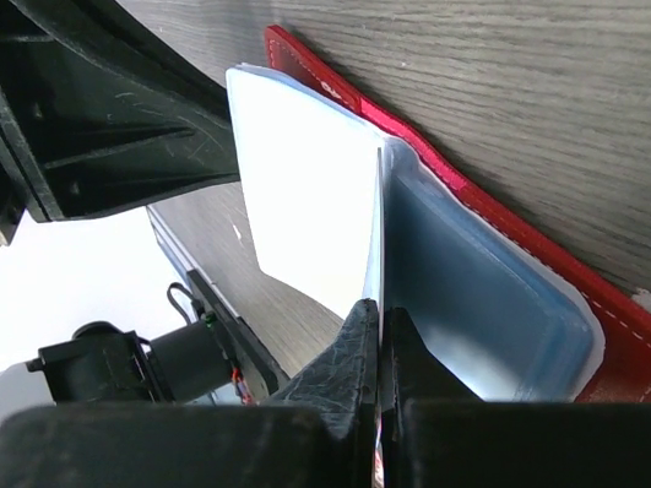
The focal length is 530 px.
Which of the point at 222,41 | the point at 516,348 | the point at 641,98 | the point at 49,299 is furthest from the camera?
the point at 49,299

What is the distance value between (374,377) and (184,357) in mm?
386

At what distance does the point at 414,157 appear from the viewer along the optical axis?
0.437 feet

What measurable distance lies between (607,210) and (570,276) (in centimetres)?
1.6

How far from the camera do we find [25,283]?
0.693 metres

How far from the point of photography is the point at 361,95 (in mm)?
151

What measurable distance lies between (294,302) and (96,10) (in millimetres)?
167

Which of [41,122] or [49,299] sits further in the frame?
[49,299]

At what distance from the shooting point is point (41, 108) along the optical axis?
6.98 inches

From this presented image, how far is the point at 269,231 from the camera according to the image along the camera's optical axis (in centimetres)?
22.1

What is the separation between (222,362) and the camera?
46.2cm

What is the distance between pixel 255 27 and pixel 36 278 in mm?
604

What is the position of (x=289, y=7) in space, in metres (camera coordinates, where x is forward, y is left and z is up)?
(0.174, 0.011, 0.076)

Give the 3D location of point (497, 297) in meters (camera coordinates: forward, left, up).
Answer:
(0.114, -0.038, -0.012)

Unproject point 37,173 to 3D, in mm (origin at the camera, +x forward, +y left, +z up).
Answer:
(180, 90, 22)

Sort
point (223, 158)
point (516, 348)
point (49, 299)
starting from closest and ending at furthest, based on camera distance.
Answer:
point (516, 348) < point (223, 158) < point (49, 299)

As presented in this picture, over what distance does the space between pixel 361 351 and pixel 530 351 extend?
3.7cm

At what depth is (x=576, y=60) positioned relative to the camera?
0.087m

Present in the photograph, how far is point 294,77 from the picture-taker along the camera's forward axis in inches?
7.15

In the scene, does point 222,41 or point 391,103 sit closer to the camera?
point 391,103

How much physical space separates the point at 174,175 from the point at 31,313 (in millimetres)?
603

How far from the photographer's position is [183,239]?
1.805 ft

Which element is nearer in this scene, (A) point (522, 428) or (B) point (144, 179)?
(A) point (522, 428)
